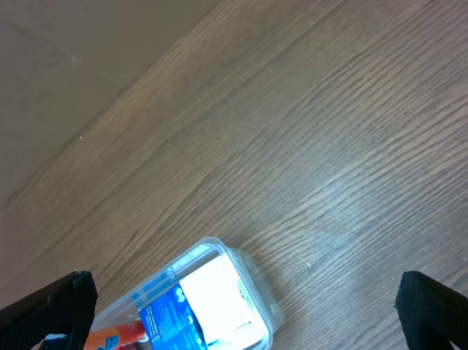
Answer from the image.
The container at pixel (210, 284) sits 39.9 centimetres from the camera.
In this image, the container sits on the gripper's left.
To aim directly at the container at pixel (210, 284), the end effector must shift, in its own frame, down.
